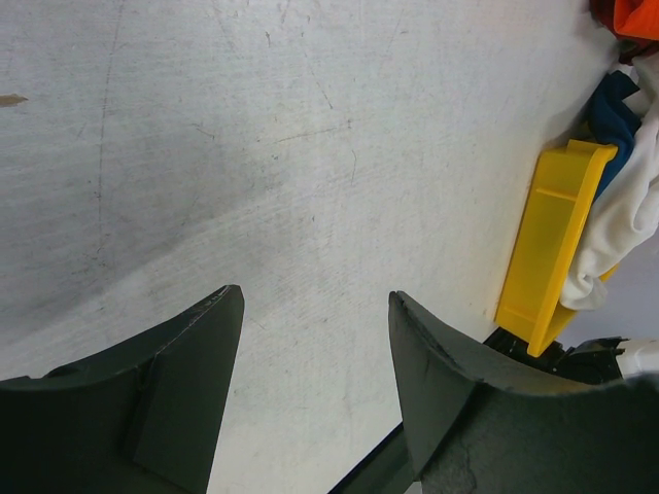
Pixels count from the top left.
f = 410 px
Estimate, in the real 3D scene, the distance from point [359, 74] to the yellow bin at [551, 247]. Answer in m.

0.326

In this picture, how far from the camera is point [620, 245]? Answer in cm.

42.0

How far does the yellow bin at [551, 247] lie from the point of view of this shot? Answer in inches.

16.9

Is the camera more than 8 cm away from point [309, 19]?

Yes

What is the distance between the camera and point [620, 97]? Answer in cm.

45.6

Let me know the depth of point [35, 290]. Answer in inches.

5.4

